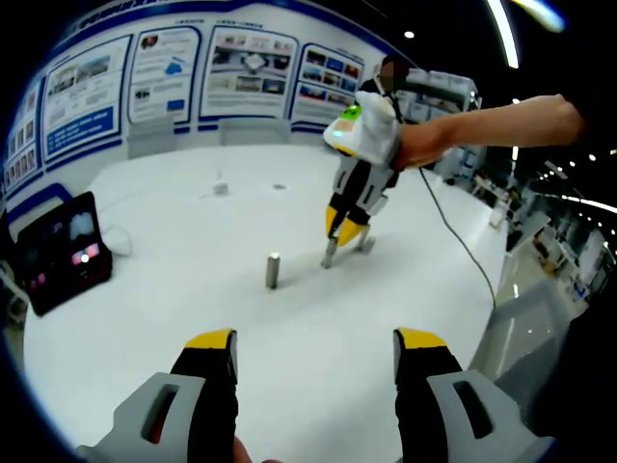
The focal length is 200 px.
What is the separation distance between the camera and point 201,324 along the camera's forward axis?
0.664 ft

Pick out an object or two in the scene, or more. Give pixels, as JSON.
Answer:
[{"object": "blue-framed posters", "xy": [190, 71]}]

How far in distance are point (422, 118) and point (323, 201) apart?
2480 millimetres

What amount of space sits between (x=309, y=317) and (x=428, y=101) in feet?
13.28

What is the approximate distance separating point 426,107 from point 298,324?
2.83m

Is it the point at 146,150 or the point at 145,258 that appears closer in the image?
the point at 145,258

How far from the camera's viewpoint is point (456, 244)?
0.49 m

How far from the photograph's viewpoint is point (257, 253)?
32.7 centimetres

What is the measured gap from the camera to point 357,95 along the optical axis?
172 mm

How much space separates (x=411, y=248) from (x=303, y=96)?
226.2 cm

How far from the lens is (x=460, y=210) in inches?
31.54

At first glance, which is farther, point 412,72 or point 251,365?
point 412,72

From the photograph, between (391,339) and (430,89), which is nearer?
(391,339)

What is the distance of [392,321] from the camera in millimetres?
258

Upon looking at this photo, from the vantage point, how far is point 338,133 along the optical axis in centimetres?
19.4

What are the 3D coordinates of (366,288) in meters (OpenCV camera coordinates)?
(0.086, 0.082, 0.304)

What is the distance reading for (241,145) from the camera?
0.97 metres

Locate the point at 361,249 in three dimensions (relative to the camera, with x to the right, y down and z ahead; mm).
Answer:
(94, 25, 384)
